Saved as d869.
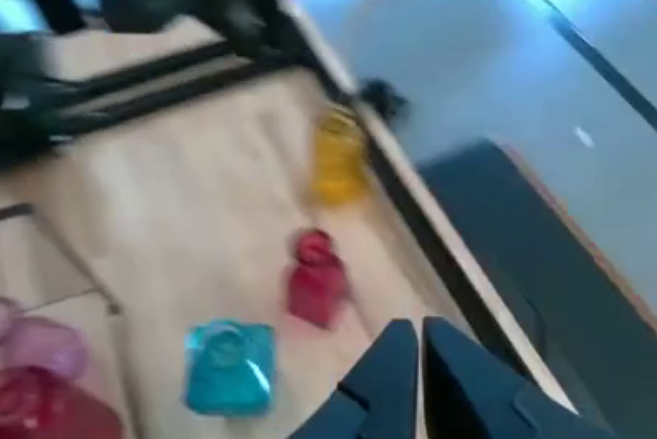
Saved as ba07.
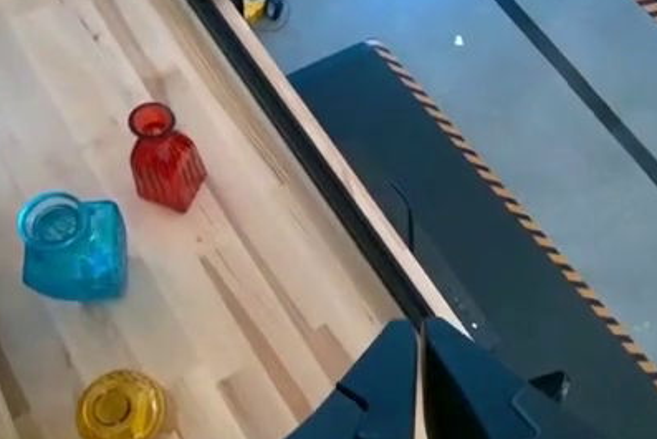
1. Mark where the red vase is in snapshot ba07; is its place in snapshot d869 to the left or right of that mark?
Right
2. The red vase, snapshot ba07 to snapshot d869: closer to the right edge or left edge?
Right edge
